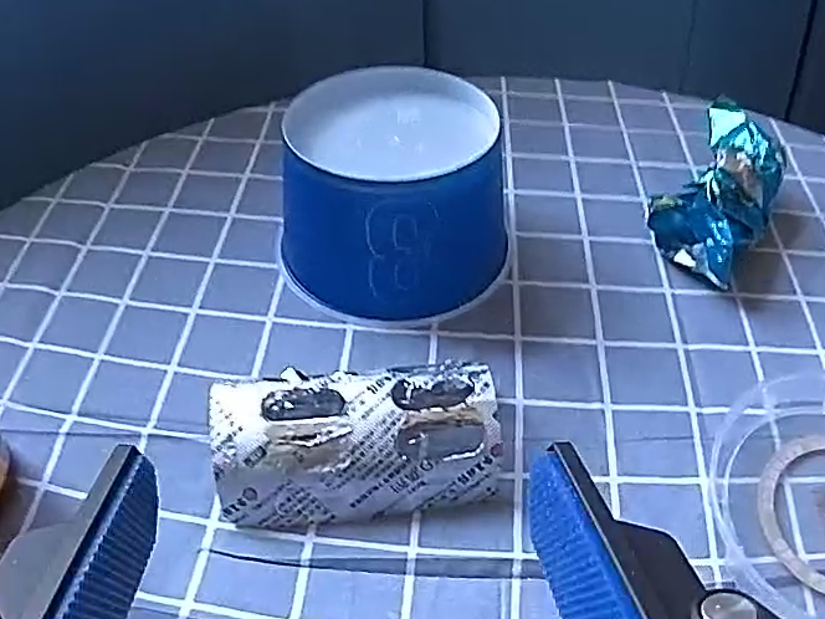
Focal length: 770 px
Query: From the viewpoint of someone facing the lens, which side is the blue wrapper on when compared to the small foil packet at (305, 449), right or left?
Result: left
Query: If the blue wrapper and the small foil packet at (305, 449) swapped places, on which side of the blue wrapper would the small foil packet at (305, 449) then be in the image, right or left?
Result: right
